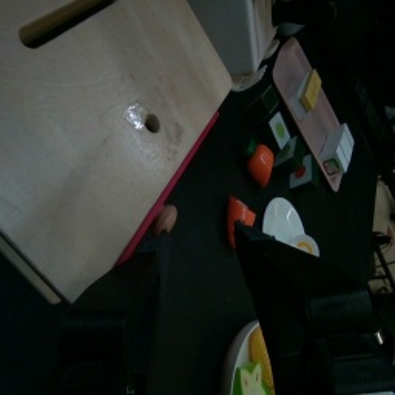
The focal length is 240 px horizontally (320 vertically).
What distance is the surface at (355, 304) from the camera at? Answer: 2.9 inches
Check: the surface at (264, 165) nearer than 20 inches to camera? Yes or no? Answer: yes
How far away does the surface at (320, 337) sit from the point where this was shot? Answer: 2.8 inches
Taking depth into account, what's the distance between the surface at (323, 324) and the surface at (355, 304)? Answer: 0.4 inches
What's the as-the-crow-flies distance from the surface at (349, 333) to the surface at (320, 337)? Answer: 0.4 inches
does the camera sit more than 2.5 inches from the surface at (287, 318)
Yes or no? Answer: yes
